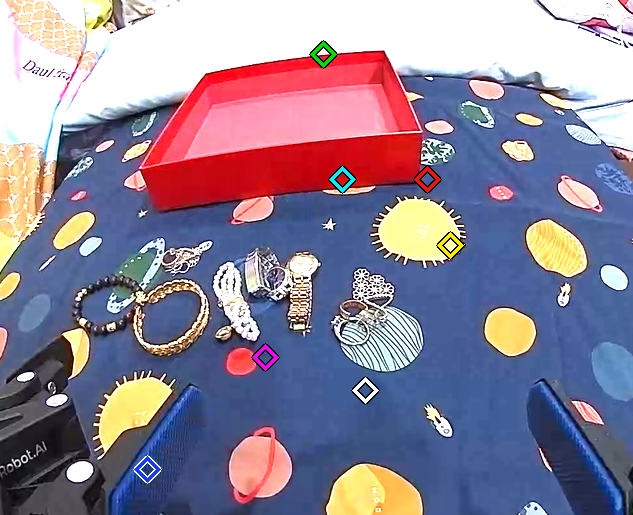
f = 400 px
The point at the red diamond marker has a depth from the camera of 336 mm.
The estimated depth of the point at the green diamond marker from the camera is 472 mm.
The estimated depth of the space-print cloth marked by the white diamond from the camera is 213 mm.
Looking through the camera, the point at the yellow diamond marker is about 280 mm away.
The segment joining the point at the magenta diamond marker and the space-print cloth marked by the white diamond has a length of 64 mm.
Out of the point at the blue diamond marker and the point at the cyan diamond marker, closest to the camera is the point at the blue diamond marker.
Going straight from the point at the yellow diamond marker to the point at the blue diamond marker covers 252 mm.
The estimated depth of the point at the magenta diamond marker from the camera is 237 mm.
